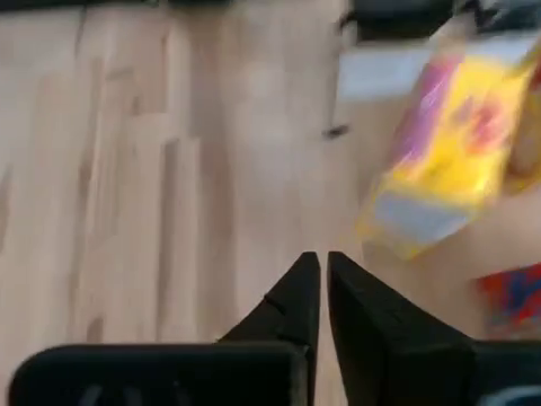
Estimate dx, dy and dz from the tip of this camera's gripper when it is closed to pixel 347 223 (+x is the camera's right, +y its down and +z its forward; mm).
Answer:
(70, 5, 300)

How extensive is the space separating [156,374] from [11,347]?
0.475m

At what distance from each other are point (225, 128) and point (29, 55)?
0.304 m

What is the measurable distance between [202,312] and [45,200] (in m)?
0.238

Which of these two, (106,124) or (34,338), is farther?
(106,124)

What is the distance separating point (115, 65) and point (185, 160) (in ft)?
0.580

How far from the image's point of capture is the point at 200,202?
43.3 centimetres

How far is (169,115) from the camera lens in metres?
0.471

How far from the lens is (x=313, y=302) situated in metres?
0.073

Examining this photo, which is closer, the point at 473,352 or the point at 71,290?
the point at 473,352

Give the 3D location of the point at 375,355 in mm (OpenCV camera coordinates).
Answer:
(18, 26, 61)

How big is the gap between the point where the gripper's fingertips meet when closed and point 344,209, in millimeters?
313

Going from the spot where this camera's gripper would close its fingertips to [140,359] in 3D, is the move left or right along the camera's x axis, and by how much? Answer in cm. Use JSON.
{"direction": "left", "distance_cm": 2.9}

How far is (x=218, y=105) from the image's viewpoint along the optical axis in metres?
0.469

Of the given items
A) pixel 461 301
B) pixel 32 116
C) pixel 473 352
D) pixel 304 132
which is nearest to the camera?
pixel 473 352

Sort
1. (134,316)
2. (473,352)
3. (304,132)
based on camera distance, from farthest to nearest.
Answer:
(304,132) → (134,316) → (473,352)

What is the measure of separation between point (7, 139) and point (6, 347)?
0.834 ft

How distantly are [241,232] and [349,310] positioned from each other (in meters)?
0.345

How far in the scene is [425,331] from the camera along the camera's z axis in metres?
0.060

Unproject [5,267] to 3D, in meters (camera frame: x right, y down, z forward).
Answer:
(-0.302, 0.074, 0.432)

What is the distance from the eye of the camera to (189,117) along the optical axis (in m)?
0.467

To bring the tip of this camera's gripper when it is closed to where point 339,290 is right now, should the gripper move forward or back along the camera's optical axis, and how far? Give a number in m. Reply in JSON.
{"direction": "back", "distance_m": 0.024}

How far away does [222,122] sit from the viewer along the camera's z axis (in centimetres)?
46.1

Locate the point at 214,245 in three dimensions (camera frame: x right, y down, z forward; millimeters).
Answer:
(-62, 47, 416)

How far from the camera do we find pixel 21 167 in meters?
0.468

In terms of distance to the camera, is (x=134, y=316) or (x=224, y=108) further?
(x=224, y=108)

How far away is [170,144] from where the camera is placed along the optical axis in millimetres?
458
